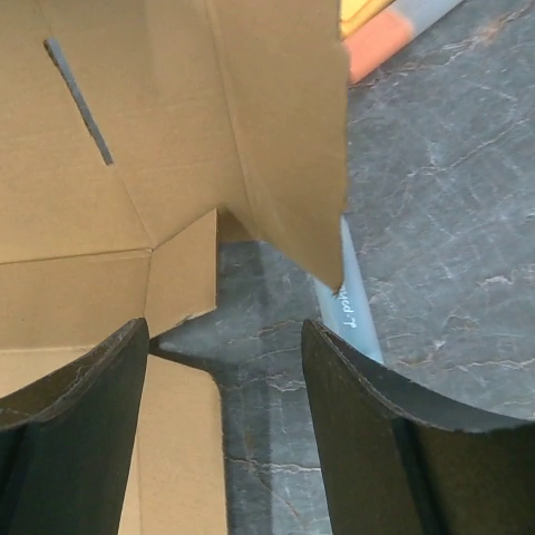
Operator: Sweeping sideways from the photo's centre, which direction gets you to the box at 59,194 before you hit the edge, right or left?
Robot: left
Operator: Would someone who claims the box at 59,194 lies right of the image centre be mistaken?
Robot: yes
